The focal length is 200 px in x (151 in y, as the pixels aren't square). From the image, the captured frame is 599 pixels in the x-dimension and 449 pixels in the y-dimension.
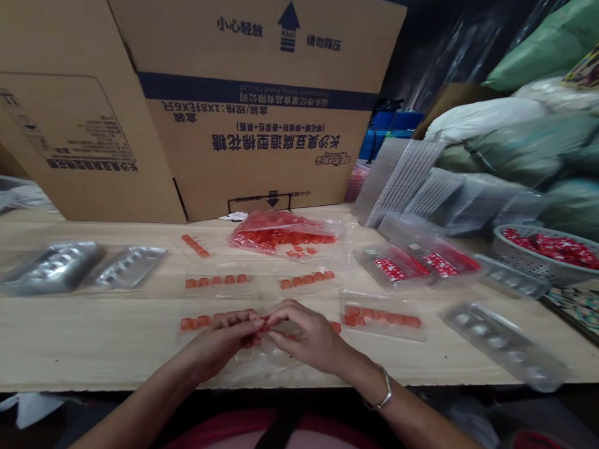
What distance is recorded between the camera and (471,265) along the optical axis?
0.505 m

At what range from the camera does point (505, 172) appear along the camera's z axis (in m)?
0.960

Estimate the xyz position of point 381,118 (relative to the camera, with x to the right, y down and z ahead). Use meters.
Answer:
(0.592, -1.042, 1.578)

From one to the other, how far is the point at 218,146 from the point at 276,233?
35.7 cm

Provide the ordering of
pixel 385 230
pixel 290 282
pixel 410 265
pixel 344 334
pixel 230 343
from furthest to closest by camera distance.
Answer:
pixel 385 230, pixel 410 265, pixel 290 282, pixel 344 334, pixel 230 343

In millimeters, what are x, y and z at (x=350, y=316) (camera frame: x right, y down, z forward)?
(94, 233, 397)

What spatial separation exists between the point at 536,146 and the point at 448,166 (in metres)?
0.368

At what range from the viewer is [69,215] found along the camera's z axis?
22.66 inches

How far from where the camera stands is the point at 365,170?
870 mm

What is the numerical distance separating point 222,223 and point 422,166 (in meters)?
0.646

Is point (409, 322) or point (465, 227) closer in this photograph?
point (409, 322)

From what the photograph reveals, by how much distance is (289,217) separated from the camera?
65.5cm

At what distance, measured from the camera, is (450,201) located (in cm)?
72.0

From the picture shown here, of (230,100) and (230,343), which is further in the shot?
(230,100)

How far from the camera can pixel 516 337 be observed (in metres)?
0.425

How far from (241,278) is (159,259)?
9.02 inches

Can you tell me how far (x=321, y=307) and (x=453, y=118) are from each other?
143.3cm

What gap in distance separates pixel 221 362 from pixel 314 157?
707 mm

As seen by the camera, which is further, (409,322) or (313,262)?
(313,262)

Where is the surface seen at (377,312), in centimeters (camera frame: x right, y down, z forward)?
(14.8, 22.8, 41.1)

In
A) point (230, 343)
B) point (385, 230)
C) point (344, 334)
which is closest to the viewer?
point (230, 343)

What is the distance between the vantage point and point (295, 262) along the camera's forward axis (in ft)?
1.701

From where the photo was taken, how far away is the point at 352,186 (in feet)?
2.948
